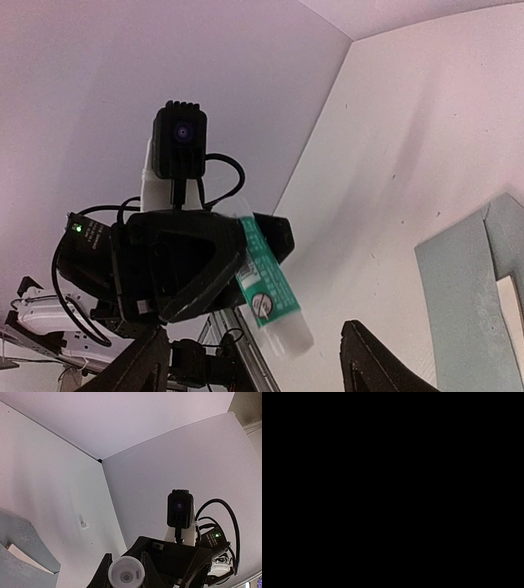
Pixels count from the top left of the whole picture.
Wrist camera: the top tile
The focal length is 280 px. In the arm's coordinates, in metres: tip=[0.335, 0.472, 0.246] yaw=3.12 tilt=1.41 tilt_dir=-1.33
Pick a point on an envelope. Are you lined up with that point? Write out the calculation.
Envelope: pixel (462, 286)
Where the gripper would land, going straight down: (281, 343)
Error right in the picture: about 0.013 m
Error up in the picture: about 0.065 m
Picture right, in the arm's axes = (cos(yaw), sin(yaw)) = (cos(3.12), sin(3.12)) = (-1.000, 0.022)
Picture up, in the arm's axes = (-sin(yaw), cos(yaw)) = (-0.022, -1.000)
Move = error right * picture right + error up * picture up = 0.013 * (-1.000, 0.022) + 0.065 * (-0.022, -1.000) = (-0.014, -0.065) m
Goal = tip + move = (0.335, 0.472) + (-0.014, -0.065) = (0.321, 0.407) m
Length of the move = sqrt((-0.014)^2 + (-0.065)^2) = 0.066 m
Lined up (within 0.02 m)? 0.066 >= 0.02, so no
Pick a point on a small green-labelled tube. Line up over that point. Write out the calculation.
Small green-labelled tube: pixel (269, 282)
Where the gripper would land, going straight down: (281, 343)
Error right in the picture: about 0.004 m
Error up in the picture: about 0.024 m
Picture right, in the arm's axes = (cos(yaw), sin(yaw)) = (cos(3.12), sin(3.12)) = (-1.000, 0.022)
Picture up, in the arm's axes = (-sin(yaw), cos(yaw)) = (-0.022, -1.000)
Move = error right * picture right + error up * picture up = 0.004 * (-1.000, 0.022) + 0.024 * (-0.022, -1.000) = (-0.005, -0.024) m
Goal = tip + move = (0.335, 0.472) + (-0.005, -0.024) = (0.330, 0.448) m
Length of the move = sqrt((-0.005)^2 + (-0.024)^2) = 0.025 m
Lined up before the move (within 0.02 m)? 0.025 >= 0.02, so no
